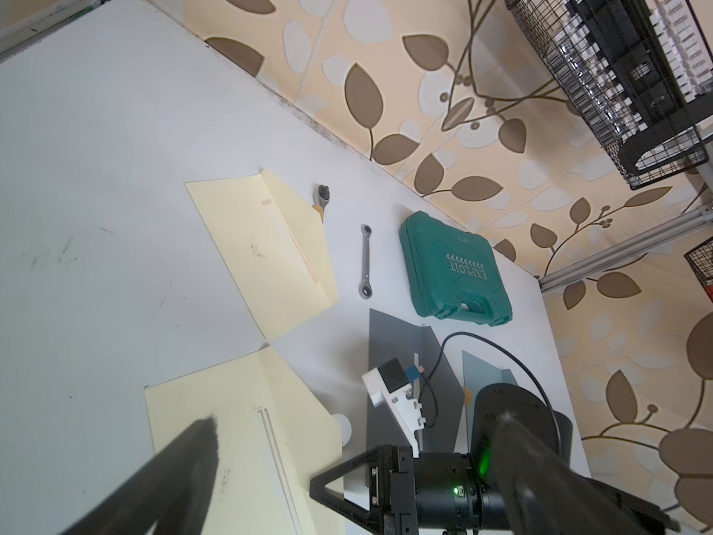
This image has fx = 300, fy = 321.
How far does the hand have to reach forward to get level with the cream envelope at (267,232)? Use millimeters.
338 mm.
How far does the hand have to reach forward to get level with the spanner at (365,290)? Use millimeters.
354 mm.
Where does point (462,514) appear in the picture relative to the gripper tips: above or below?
Below.
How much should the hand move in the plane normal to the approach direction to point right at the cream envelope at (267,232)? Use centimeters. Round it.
13 cm left, 6 cm down.
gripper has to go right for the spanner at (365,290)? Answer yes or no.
Yes.
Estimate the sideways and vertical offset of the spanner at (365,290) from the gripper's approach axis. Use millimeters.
14 mm right, 164 mm down.
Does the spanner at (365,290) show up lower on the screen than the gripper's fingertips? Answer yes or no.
No.
